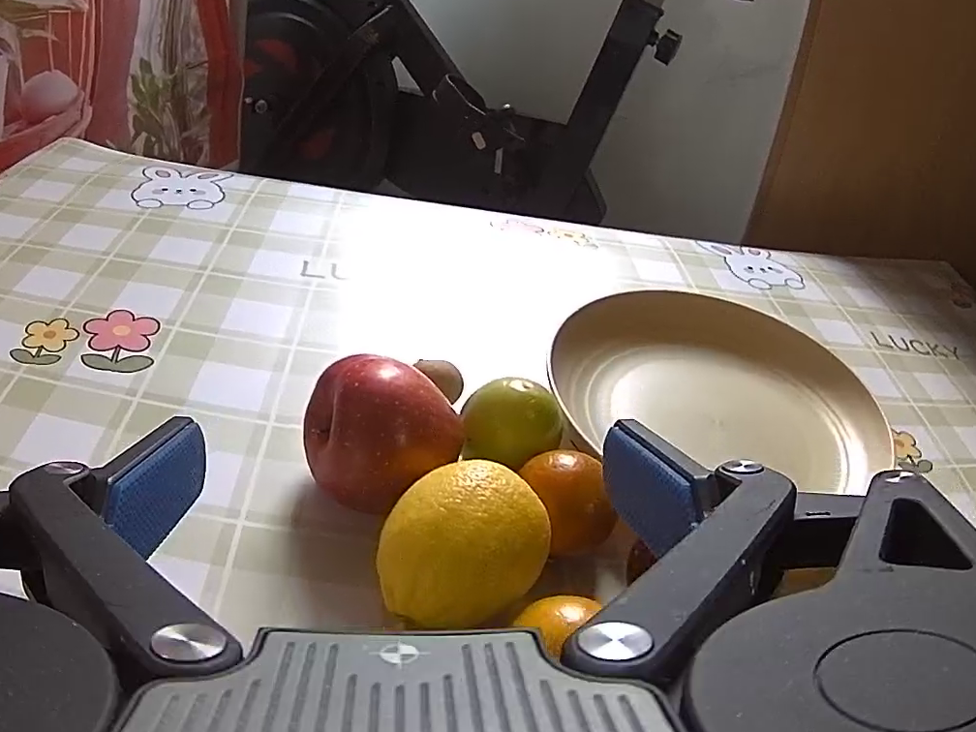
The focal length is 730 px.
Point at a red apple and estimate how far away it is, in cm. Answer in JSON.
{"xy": [380, 427], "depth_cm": 25.6}
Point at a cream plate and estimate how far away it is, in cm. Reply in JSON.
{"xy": [724, 380], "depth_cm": 38.3}
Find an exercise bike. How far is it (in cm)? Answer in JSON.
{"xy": [326, 108], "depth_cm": 130.8}
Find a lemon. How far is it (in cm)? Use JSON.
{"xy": [466, 541], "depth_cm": 21.5}
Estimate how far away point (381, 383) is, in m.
0.267
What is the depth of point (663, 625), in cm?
6.3
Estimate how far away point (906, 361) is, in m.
0.428
